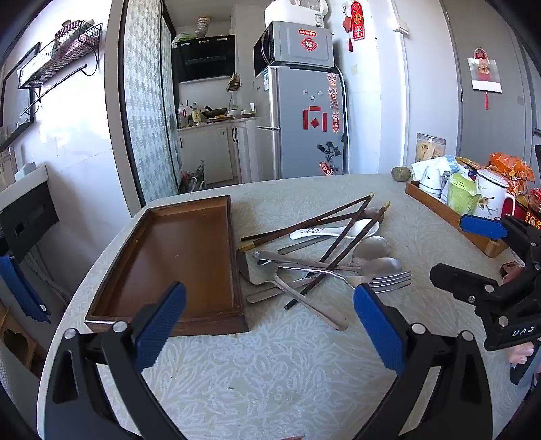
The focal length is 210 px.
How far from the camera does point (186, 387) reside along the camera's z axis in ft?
0.390

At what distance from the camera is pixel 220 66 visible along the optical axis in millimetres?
1937

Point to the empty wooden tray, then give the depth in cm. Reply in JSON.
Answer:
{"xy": [176, 257], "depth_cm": 26.2}

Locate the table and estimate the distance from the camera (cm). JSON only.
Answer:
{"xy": [271, 372], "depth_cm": 13.5}

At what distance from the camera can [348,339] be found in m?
0.154

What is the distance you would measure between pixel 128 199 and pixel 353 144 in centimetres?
108.5

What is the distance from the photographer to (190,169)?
6.766 ft

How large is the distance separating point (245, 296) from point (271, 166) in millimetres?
889

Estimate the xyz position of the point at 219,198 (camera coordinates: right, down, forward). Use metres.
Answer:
(-0.094, -0.048, 0.386)

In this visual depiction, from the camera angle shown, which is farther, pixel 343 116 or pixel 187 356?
pixel 343 116

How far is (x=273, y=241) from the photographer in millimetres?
297

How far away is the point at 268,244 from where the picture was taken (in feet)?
0.966

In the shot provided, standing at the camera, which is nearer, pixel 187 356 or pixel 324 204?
pixel 187 356

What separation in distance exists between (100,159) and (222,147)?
1644 millimetres

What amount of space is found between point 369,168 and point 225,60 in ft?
7.245

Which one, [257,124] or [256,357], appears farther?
[257,124]

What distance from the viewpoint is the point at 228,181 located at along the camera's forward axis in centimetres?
225.0

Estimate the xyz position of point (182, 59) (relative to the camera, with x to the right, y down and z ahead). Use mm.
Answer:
(-1038, -1974, 1742)

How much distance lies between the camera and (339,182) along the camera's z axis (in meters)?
0.508
